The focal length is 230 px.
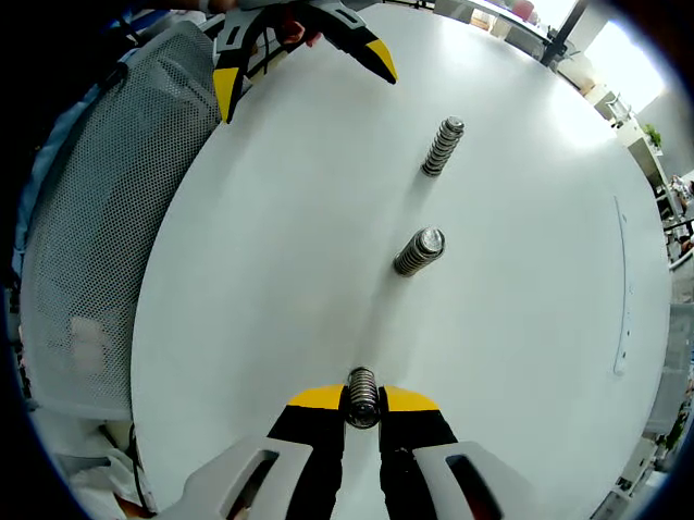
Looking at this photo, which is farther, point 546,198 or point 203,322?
point 546,198

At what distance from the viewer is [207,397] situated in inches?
5.21

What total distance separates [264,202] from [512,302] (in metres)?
0.208

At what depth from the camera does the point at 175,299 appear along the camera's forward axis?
0.150 meters

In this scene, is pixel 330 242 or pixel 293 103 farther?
pixel 293 103

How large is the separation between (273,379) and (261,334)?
0.032m

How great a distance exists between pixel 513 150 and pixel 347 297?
0.230 metres

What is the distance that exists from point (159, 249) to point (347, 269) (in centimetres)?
17.4

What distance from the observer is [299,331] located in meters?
0.144

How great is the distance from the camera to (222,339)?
0.143m

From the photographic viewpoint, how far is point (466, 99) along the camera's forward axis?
0.196 metres

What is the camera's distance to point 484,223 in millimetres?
159

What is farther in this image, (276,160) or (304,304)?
(276,160)

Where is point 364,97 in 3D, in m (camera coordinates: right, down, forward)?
(0.016, -0.166, 0.192)

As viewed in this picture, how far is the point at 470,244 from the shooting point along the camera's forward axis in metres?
0.156

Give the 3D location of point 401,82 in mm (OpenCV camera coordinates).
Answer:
(59, -204, 200)

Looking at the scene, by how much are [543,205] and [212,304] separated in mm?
309

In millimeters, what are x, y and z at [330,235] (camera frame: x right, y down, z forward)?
(-12, -17, 158)

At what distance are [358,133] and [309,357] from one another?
0.595 feet

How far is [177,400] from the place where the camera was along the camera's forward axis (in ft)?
0.427

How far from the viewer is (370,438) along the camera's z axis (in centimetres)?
12.6
